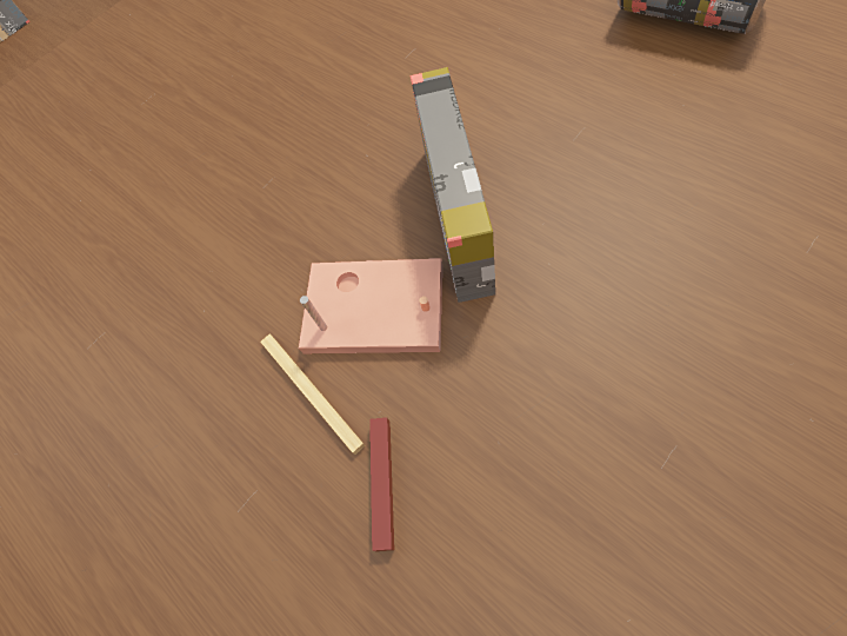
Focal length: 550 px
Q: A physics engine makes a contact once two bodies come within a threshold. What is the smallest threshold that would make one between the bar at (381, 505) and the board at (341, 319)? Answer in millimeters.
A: 47
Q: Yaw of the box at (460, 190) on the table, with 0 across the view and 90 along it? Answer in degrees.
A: 81
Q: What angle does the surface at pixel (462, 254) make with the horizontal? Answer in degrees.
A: 90
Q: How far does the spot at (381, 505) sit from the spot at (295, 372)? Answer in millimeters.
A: 106
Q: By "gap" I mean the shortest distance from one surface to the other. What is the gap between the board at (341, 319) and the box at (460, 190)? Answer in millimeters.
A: 5
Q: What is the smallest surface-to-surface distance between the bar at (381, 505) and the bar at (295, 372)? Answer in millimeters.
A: 5
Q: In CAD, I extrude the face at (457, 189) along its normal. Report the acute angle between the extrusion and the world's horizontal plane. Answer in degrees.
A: 90
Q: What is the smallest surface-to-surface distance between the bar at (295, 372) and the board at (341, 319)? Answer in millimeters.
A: 8
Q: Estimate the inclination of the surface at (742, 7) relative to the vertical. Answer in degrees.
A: 1
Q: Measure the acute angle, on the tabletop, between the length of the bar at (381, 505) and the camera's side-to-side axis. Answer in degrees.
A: 86
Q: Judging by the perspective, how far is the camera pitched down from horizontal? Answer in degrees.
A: 62
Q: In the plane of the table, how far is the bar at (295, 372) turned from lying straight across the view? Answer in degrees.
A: 48
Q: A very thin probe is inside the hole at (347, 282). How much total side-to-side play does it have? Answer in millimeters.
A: 16
